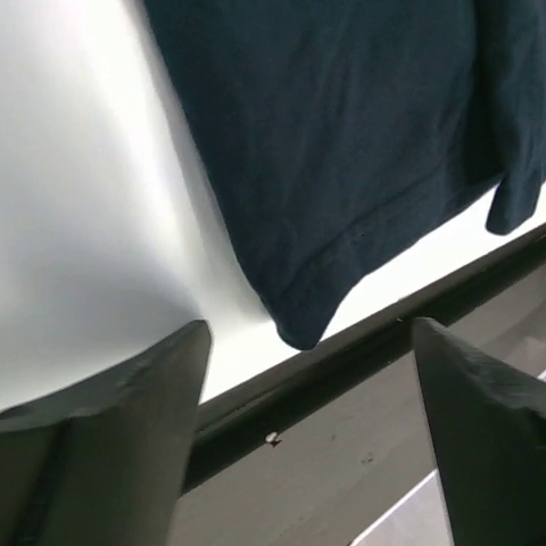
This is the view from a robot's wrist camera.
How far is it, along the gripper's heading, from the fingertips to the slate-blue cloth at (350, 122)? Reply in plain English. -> About 61 mm, forward only.
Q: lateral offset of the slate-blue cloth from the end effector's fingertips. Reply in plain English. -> Best guess: 17 mm right.
